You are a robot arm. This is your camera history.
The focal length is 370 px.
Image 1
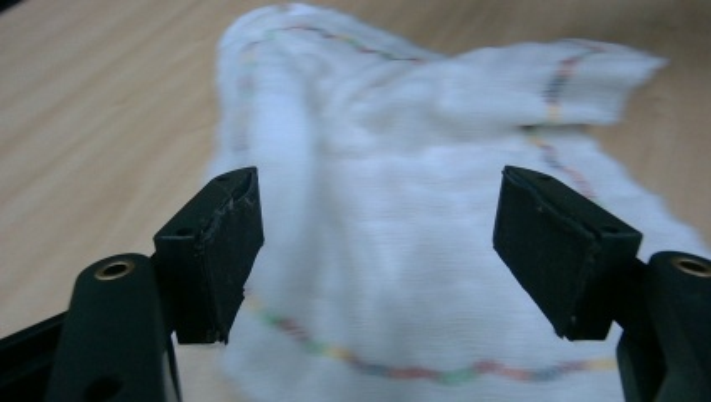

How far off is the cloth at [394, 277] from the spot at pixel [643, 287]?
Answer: 4.2in
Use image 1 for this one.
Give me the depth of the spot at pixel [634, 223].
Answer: 6.9in
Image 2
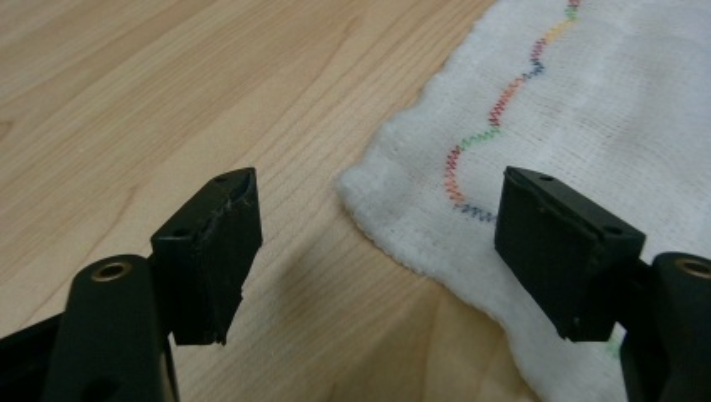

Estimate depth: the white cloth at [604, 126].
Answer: 5.3in
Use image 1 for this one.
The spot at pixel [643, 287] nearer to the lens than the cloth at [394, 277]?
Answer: Yes
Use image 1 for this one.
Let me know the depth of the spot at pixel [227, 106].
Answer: 9.1in
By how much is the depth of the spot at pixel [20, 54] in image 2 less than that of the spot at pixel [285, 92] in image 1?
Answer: 3.1in
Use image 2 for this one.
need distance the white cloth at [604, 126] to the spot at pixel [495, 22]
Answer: 2.5in
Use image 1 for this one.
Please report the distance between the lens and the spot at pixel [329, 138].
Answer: 8.4in
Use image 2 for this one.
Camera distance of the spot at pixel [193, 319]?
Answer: 2.8in
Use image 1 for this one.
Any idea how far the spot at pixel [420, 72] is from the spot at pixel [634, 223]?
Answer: 5.8in
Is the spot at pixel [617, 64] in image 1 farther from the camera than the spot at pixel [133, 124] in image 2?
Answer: Yes
